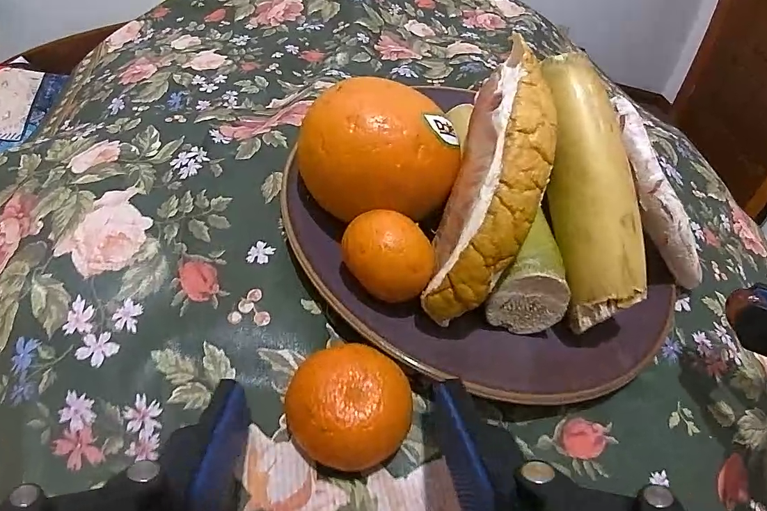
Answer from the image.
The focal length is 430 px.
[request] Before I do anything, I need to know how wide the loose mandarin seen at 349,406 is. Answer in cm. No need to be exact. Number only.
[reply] 4
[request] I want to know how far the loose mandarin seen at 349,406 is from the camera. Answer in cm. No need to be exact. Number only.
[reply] 11
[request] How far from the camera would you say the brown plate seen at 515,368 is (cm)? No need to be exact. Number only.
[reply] 14
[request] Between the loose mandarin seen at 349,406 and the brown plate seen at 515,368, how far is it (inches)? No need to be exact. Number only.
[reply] 3
